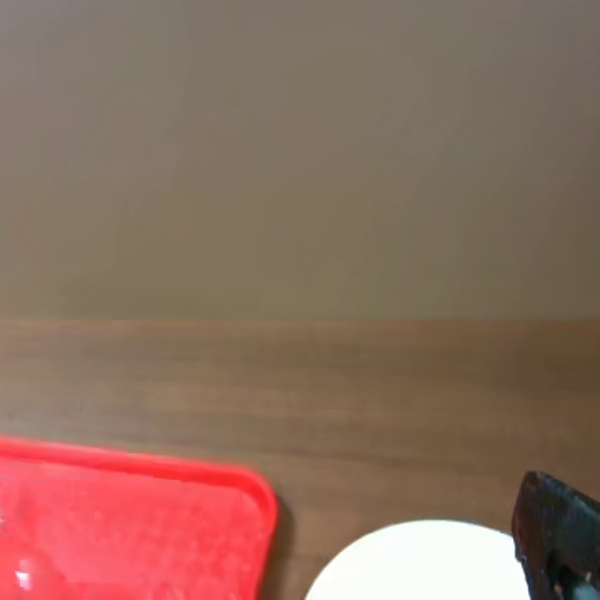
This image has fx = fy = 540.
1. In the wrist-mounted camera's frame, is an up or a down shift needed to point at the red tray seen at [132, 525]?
down
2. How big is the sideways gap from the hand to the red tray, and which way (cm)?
left: 10.1
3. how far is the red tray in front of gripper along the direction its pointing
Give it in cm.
24.8
